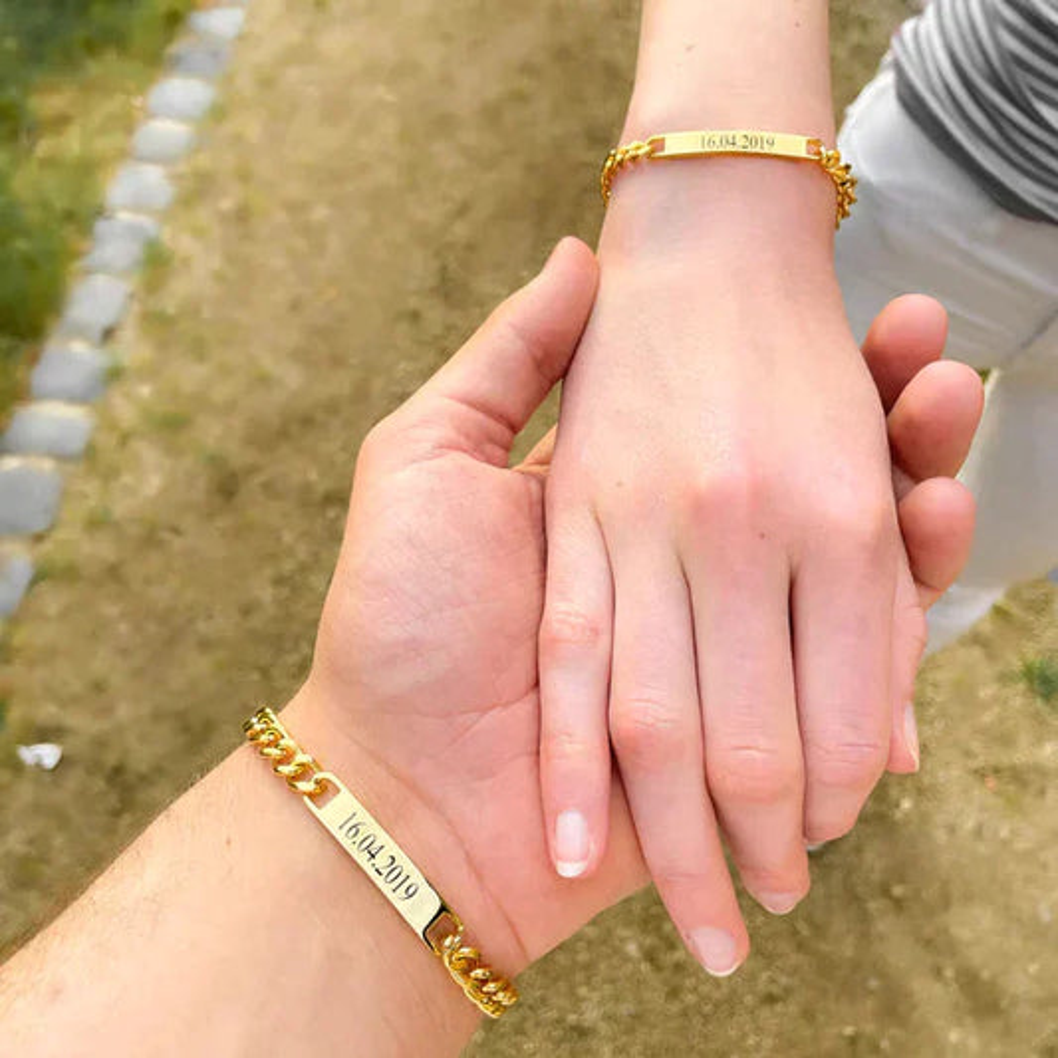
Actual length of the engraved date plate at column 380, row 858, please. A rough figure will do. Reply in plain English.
around 3 cm

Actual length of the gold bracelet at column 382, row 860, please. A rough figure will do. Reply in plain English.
around 7 cm

